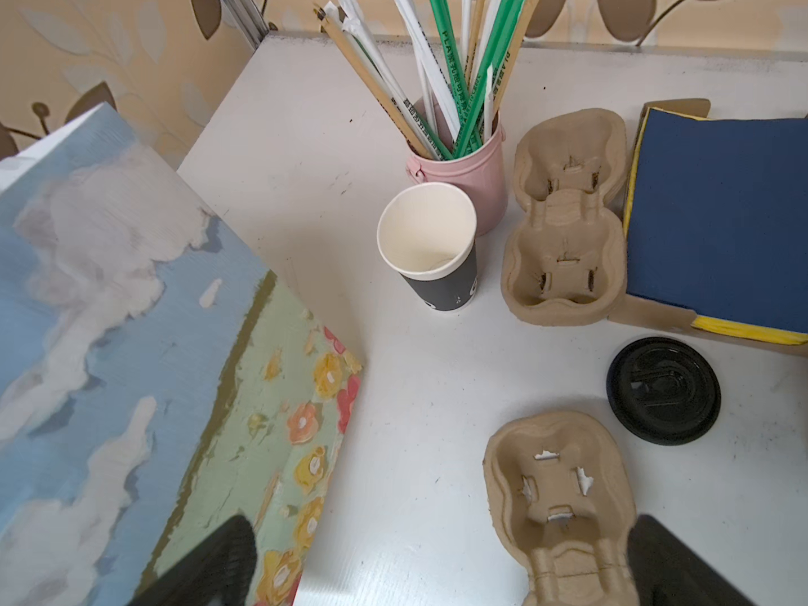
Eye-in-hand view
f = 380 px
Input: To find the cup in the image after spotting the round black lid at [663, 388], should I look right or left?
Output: left
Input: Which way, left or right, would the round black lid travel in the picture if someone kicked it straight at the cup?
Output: left
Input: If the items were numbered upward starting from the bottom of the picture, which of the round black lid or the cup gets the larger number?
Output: the cup
